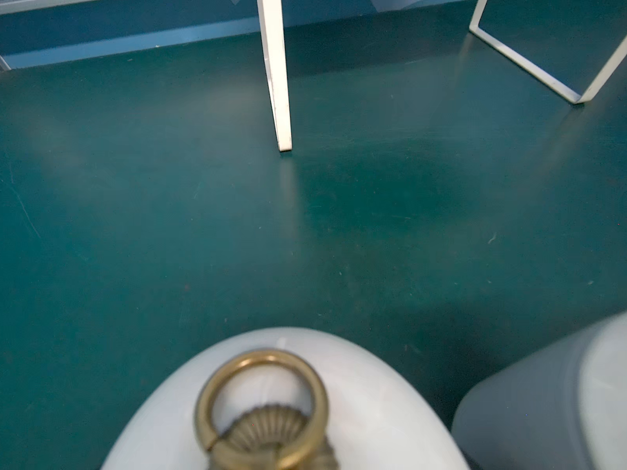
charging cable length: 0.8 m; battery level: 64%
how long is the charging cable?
the charging cable is 0.8 m long.
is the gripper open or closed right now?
i can't tell, since no gripper fingers are clearly visible in the photo.
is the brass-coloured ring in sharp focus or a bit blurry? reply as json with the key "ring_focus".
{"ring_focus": "a bit blurry"}
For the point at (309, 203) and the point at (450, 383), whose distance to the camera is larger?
The point at (309, 203), I'd say.
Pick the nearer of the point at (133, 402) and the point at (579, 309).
It's the point at (133, 402).
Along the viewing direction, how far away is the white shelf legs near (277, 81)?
About 205mm from the camera.
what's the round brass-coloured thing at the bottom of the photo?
it's a metal ring, like a pull handle, attached to a ribbed base on a rounded white object.
